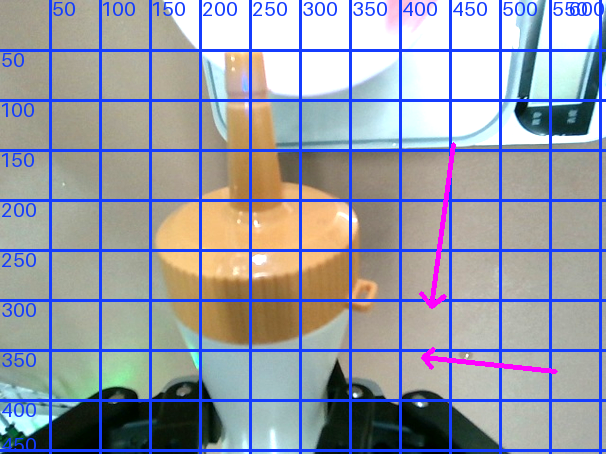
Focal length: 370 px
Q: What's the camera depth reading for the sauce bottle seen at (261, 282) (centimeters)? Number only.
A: 7.1
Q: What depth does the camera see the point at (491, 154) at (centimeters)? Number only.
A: 20.0
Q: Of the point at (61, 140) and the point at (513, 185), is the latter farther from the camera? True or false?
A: false
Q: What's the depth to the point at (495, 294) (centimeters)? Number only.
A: 23.8
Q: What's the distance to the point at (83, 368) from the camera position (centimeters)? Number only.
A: 42.4
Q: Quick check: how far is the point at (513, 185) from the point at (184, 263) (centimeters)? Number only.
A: 19.4
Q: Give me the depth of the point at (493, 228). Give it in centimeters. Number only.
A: 21.8
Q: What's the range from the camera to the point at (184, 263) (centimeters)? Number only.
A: 7.5
